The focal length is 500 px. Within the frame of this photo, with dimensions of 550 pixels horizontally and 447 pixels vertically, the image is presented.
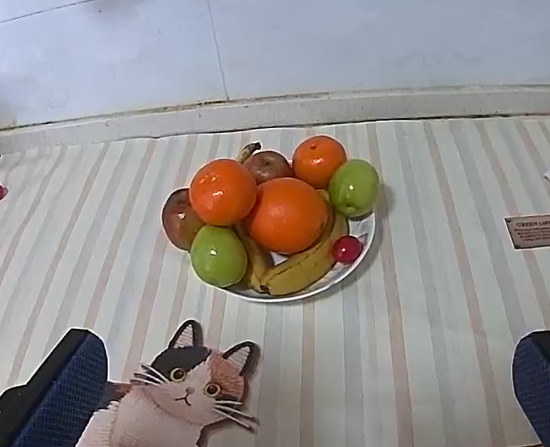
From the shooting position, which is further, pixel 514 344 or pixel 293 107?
pixel 293 107

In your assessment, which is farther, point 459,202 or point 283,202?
point 459,202

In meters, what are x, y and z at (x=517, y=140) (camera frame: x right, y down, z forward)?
(0.342, -0.115, 0.642)

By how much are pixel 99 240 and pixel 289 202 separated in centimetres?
27.2

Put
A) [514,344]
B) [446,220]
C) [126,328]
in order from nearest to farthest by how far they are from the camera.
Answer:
1. [514,344]
2. [126,328]
3. [446,220]

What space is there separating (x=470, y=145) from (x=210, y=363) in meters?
0.447

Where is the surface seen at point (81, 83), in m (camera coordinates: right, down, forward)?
(-0.296, -0.206, 0.697)

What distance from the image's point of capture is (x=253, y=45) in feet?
2.123

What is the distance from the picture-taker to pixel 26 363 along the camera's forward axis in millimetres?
492

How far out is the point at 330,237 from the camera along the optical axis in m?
0.517

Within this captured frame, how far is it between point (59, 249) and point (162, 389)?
0.849ft

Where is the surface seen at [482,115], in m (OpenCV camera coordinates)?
(0.310, -0.160, 0.690)

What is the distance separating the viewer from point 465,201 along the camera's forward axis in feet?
1.898

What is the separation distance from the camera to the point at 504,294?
1.575ft

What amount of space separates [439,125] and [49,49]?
1.917 feet

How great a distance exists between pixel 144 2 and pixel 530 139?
569 mm

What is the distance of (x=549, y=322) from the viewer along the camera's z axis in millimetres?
447

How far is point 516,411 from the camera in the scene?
39.1cm

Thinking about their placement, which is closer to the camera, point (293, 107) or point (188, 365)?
point (188, 365)

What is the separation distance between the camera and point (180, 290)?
21.37 inches

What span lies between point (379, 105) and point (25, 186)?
0.551 meters

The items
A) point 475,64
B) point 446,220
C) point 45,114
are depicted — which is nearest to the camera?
point 446,220

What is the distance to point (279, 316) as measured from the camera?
0.504m
